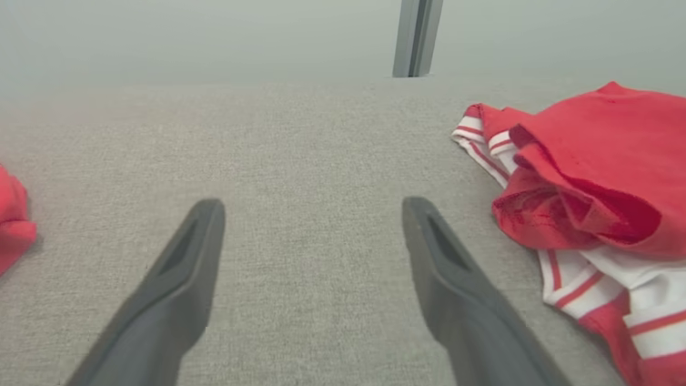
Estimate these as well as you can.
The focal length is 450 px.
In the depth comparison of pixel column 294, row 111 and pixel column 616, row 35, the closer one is pixel column 294, row 111.
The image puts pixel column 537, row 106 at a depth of 39.1 cm.
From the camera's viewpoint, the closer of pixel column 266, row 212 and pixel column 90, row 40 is pixel column 266, row 212.
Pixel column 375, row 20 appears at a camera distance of 72.2 cm.
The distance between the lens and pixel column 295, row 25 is 70.6 cm.
